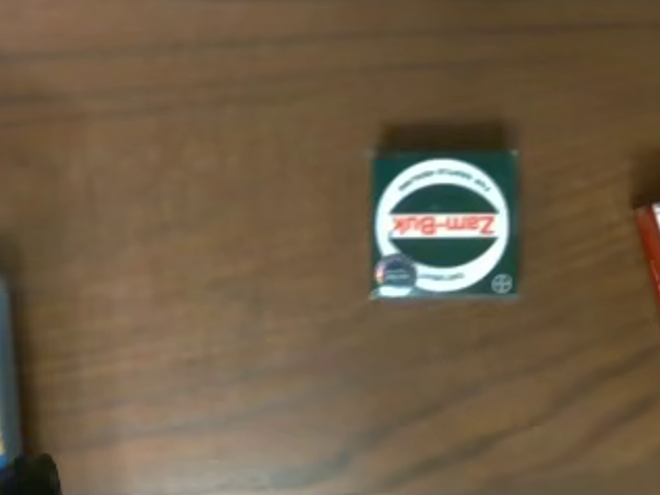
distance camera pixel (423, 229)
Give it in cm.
28.3 cm.
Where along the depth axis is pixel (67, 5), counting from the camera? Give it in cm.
32.8 cm.
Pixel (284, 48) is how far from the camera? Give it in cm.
32.0 cm.
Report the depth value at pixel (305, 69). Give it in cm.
31.9 cm.
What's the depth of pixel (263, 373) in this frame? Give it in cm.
31.2 cm.
